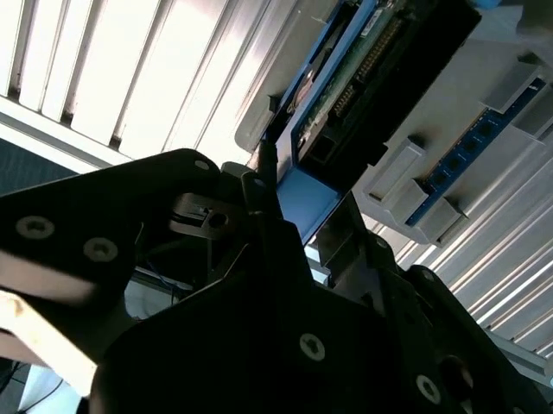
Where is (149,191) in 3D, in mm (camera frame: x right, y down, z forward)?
(-33, -3, 88)

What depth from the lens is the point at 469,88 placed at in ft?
0.811

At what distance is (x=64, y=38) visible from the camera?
0.236 meters

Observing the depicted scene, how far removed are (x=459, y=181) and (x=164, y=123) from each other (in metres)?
0.246

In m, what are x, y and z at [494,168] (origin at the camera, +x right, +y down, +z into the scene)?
(0.182, -0.030, 0.281)

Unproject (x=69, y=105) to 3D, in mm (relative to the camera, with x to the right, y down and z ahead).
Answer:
(-159, -77, 262)

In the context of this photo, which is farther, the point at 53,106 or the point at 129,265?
the point at 53,106

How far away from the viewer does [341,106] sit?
0.112 metres

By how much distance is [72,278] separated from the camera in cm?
6.0

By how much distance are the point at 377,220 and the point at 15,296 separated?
27.9 cm

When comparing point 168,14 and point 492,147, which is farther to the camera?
point 492,147

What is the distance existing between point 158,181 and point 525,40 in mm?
133

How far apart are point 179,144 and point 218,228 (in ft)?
0.630

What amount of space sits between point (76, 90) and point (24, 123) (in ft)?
0.182

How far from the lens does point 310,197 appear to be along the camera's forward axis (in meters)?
0.122

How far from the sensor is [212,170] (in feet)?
0.355

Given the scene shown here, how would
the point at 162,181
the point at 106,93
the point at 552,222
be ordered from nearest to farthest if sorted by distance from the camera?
the point at 162,181
the point at 106,93
the point at 552,222

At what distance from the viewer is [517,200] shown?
30.0 cm

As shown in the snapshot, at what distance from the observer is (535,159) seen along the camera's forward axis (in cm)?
28.1

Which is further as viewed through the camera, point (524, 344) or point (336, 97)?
point (524, 344)

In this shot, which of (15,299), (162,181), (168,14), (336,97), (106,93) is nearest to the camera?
(15,299)

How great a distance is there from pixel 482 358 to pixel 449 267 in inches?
10.99

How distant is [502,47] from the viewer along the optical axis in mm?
235
